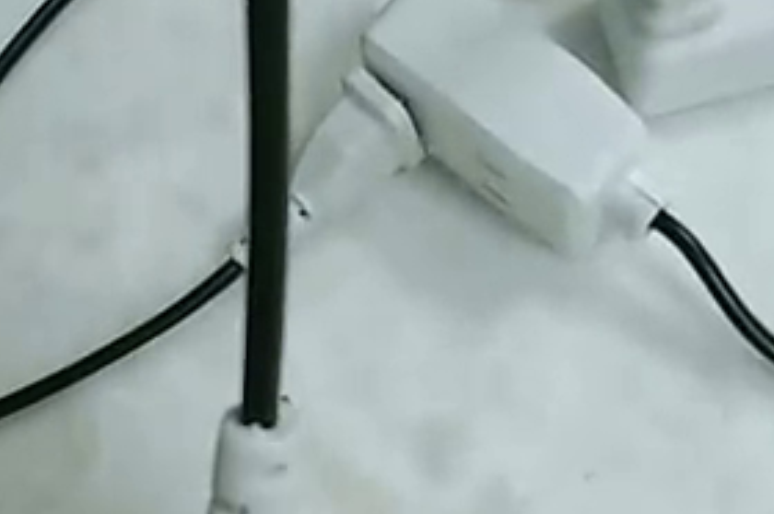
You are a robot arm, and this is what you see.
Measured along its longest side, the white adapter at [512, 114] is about 6 cm.
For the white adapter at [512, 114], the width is 3 cm.
